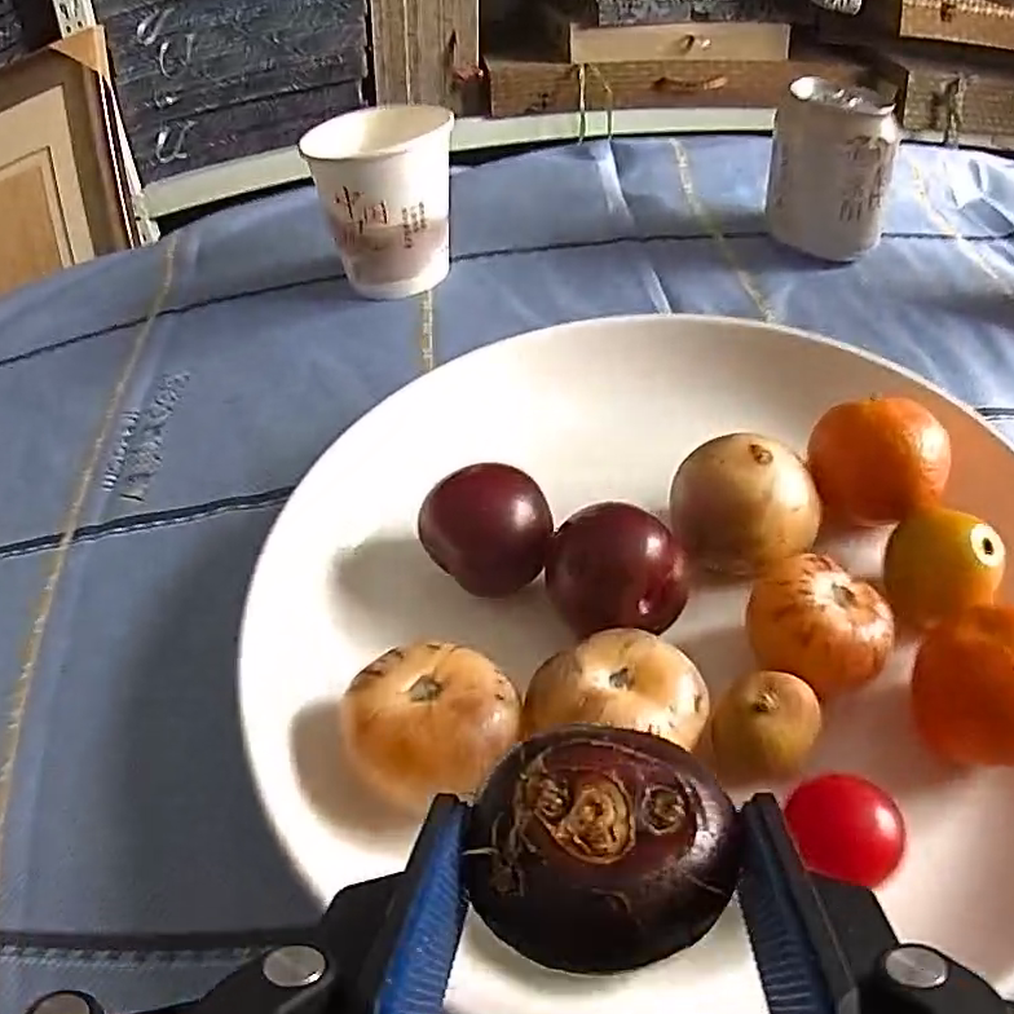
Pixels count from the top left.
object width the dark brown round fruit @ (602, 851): 4 cm
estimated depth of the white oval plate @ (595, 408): 28 cm
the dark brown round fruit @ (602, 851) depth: 11 cm
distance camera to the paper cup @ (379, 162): 29 cm
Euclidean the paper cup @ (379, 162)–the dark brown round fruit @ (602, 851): 31 cm
